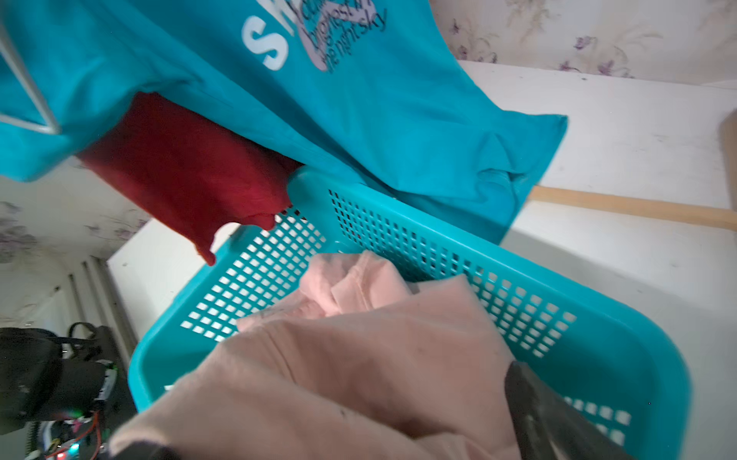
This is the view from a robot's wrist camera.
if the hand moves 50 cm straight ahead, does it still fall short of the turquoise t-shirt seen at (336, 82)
nope
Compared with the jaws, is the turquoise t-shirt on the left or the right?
left
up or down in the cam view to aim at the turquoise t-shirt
up
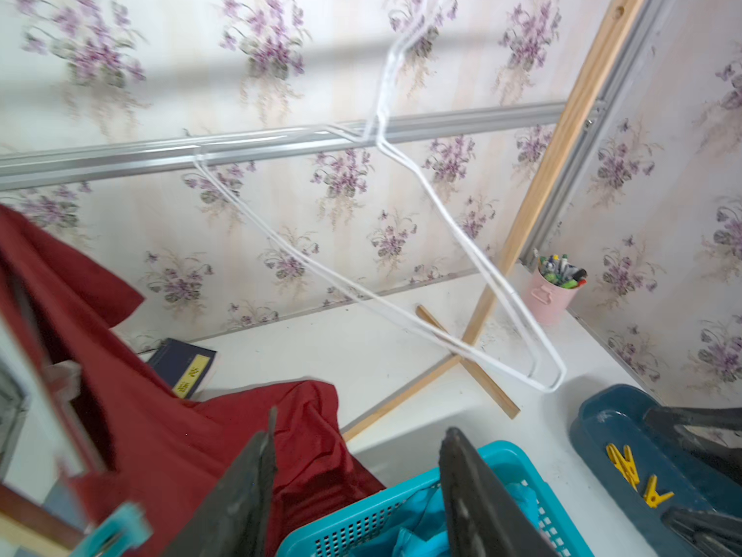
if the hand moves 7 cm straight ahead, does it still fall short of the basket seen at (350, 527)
yep
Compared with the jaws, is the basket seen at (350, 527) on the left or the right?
left
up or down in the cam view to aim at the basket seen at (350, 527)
down
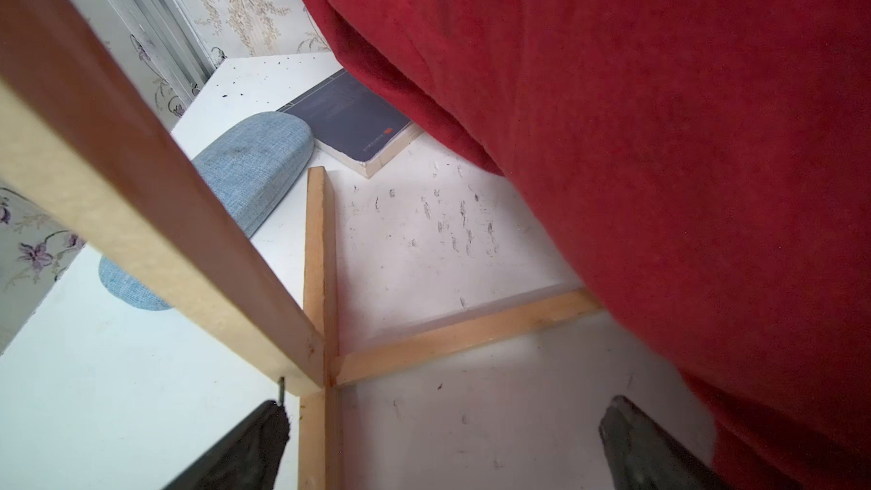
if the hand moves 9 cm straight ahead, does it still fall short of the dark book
yep
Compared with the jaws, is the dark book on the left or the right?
left
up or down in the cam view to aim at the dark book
up
